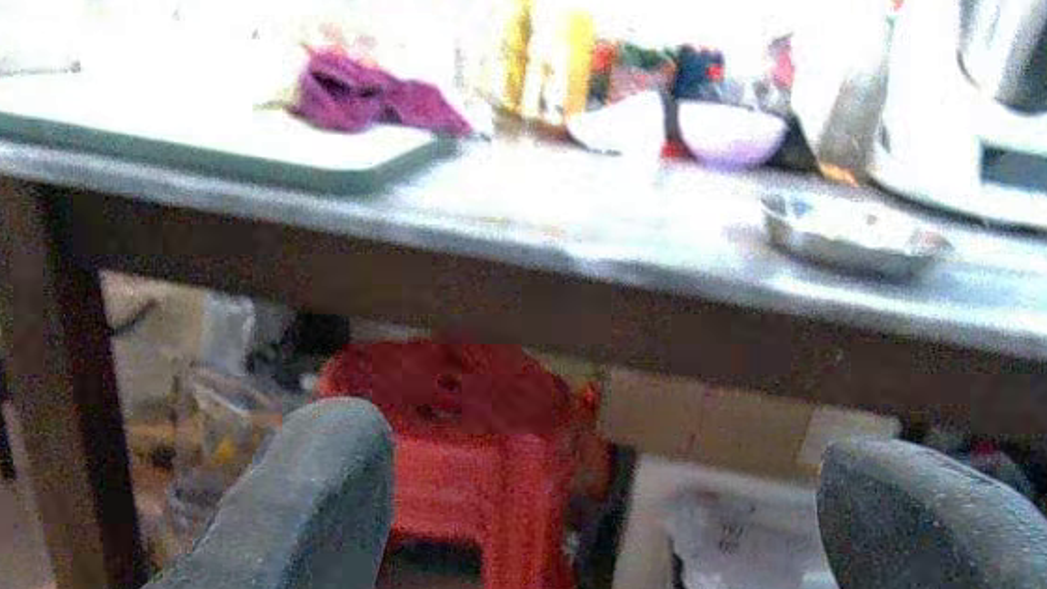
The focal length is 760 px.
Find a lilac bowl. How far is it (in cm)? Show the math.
Position in the image: (728, 137)
Edge pixels: (679, 129), (778, 146)
Apparent span = √((778 − 679)² + (146 − 129)²) = 100 px
Physical span ≈ 12.8 cm
Depth = focal length × physical span ÷ apparent span = 760 × 12.8 ÷ 100 = 97.3 cm
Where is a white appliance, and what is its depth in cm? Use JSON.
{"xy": [1014, 114], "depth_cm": 87.6}
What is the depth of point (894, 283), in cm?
58.0
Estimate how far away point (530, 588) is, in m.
0.84
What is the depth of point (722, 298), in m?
0.53
